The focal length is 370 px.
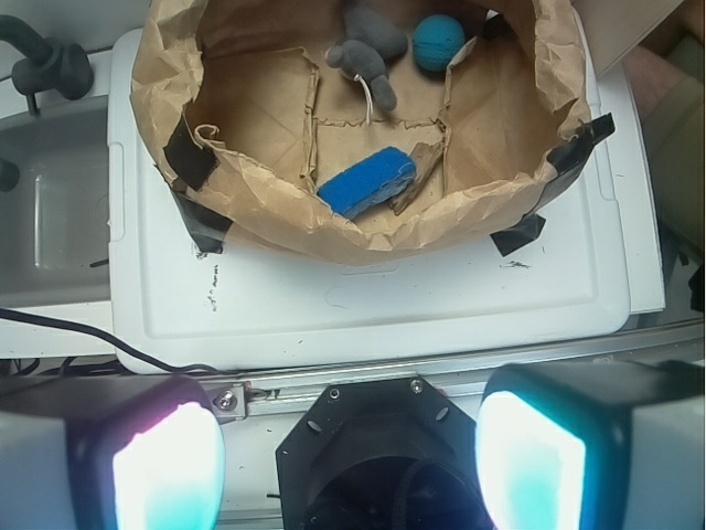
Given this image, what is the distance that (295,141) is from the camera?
0.947 feet

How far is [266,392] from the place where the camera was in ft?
0.906

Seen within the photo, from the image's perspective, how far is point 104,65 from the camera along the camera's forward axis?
0.305 meters

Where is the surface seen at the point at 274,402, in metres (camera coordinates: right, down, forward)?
(-0.047, 0.100, 0.275)

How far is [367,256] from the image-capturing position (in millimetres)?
171

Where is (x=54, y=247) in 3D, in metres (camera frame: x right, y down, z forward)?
(-0.241, -0.019, 0.297)

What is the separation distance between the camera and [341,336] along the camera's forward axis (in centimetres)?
27.7

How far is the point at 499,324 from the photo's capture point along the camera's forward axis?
0.275 metres

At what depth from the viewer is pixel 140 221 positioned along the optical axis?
28.9 centimetres

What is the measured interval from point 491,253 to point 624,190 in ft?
0.427

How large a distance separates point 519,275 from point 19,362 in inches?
16.54

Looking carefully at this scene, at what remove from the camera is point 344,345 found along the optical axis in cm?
27.7

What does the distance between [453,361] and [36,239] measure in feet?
1.193

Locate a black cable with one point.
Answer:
[89,330]

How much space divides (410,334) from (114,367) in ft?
0.780

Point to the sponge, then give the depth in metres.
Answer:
(367,181), 0.257 metres

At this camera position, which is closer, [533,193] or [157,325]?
[533,193]
